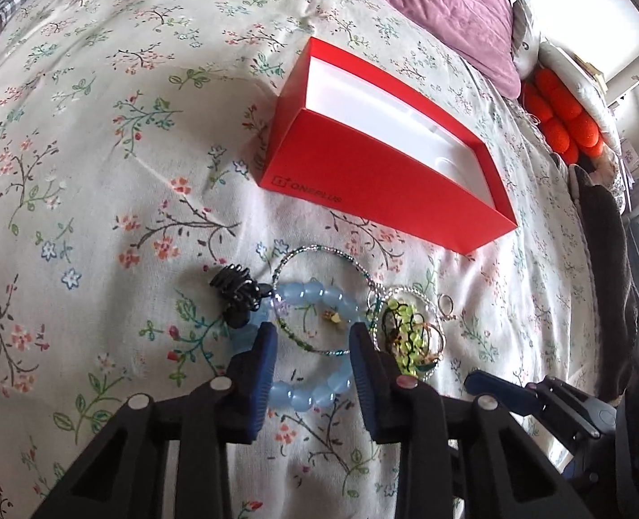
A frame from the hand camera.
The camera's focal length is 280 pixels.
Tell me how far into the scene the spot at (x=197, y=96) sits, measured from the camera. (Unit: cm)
About 14.1 centimeters.
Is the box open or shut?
Open and empty
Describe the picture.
A black gripper is held over some bracelets and a black hair clip on a floral bedspread, with an open red box nearby.
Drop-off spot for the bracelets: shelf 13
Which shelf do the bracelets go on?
The bracelets go on shelf 13.
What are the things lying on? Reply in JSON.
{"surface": "white floral bedding"}
